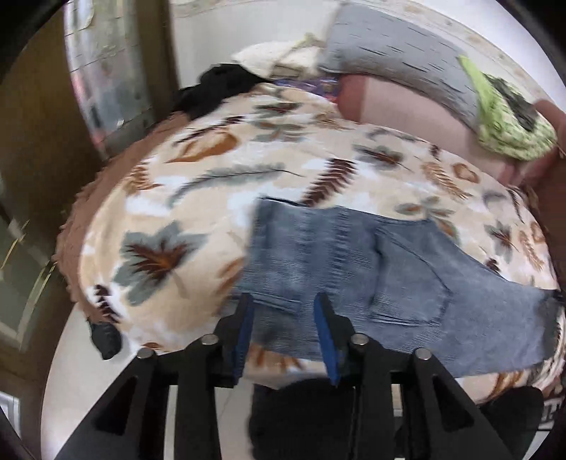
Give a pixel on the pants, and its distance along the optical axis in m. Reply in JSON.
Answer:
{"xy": [354, 269], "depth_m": 0.217}

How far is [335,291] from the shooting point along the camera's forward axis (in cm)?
20.9

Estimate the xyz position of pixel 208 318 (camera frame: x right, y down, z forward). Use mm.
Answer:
(-86, 87, 233)

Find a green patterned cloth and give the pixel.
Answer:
[509, 113]

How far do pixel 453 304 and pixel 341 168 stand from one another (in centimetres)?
32.3

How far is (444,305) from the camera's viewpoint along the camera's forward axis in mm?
224

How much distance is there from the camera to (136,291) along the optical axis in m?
0.24

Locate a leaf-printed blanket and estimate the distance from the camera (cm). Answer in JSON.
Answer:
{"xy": [198, 198], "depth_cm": 33.4}

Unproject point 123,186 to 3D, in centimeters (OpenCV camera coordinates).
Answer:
(-31.1, -11.2, 33.2)

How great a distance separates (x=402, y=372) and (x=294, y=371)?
0.600 ft

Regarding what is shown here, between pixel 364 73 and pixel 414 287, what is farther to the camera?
pixel 364 73

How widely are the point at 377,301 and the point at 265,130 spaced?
1.485ft

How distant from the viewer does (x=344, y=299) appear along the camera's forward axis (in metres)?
0.21

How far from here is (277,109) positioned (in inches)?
21.98

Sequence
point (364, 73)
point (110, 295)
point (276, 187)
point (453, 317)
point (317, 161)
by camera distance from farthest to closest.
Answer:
point (364, 73) → point (317, 161) → point (276, 187) → point (110, 295) → point (453, 317)

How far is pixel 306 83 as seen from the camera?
23.39 inches

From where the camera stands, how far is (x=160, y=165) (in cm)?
38.1

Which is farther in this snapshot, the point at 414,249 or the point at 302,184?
the point at 302,184

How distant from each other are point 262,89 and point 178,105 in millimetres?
298

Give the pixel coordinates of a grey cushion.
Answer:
(396, 53)

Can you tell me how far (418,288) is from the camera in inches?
9.19
